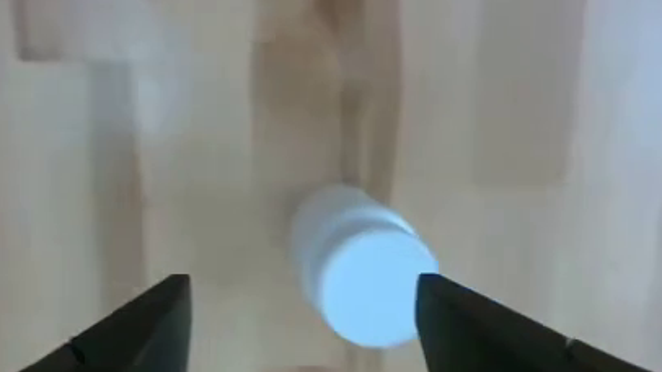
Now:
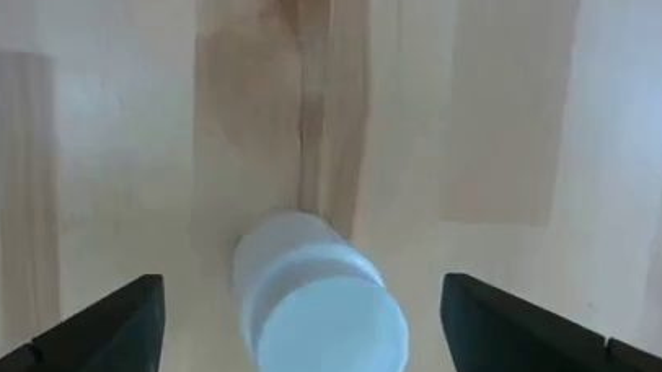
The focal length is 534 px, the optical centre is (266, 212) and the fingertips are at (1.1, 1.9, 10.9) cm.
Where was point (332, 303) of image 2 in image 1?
[377, 257]
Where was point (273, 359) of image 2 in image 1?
[333, 305]
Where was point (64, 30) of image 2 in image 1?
[141, 41]
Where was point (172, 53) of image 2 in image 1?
[231, 56]
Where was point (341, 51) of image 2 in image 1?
[375, 45]
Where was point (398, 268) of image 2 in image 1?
[433, 227]
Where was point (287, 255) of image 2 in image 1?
[338, 219]
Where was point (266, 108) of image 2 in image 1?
[312, 98]
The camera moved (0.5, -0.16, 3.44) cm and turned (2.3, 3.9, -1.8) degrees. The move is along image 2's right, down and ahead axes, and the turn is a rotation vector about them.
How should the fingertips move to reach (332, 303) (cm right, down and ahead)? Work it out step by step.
Same point in image 1: (377, 257)
Lens distortion: small
With the camera's turn undone = (377, 257) rotated by (-2.3, -3.9, 1.8) degrees = (338, 281)
Shift in y = 281 - 303 = -22 px
Pixels from centre = 281 - 212 = 69 px
Depth = (focal length * move down - pixels from centre * move ahead) / shift = (534 * (-0.16) - 69 * 3.44) / (-22) = (-85.44 - 237.36) / (-22) = -322.8 / (-22) = 14.7 cm
Right of the camera = (x - centre x) * depth / focal length = (332 - 266) * 14.7 / 534 = 1.8 cm
Down from the camera = (y - centre y) * depth / focal length = (303 - 212) * 14.7 / 534 = 2.5 cm
Offset = (right, down, depth) - fingertips = (1.8, 2.5, 14.7) - (1.1, 1.9, 10.9) = (0.7, 0.6, 3.8) cm
If I closed now, would that point be between the fingertips? no
